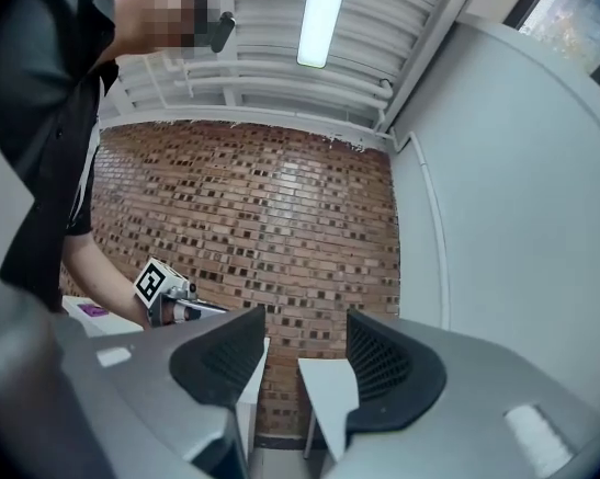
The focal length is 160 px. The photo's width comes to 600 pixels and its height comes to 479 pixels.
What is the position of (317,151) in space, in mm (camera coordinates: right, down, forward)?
(143, -736, 1280)

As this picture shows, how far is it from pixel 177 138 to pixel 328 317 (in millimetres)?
1936

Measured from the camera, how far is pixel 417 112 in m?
0.923

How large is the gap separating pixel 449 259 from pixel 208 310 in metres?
0.999

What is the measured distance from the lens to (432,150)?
807mm

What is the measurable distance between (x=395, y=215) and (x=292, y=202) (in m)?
0.814

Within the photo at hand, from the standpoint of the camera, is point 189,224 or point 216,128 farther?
point 216,128

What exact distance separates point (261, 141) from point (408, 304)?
164.2cm

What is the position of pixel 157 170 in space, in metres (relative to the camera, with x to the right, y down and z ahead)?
(-1.208, -0.559, 1.093)

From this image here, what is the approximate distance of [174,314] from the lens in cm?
22.0

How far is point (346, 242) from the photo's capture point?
1086 millimetres

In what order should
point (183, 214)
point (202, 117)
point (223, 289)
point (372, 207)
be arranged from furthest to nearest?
point (202, 117)
point (372, 207)
point (183, 214)
point (223, 289)

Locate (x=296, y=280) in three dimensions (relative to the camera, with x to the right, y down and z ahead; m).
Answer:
(-0.020, 0.244, 0.988)

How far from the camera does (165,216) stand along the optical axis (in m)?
1.002

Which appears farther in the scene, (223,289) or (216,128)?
(216,128)

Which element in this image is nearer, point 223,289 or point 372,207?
point 223,289

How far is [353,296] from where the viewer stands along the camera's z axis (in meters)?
0.993

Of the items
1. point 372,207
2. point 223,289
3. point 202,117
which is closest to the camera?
point 223,289

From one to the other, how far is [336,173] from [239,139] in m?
0.873

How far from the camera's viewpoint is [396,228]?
3.803ft

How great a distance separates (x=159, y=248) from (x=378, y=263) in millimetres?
1493

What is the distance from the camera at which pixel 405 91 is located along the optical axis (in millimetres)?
932

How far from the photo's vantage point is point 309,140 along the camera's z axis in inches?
51.63
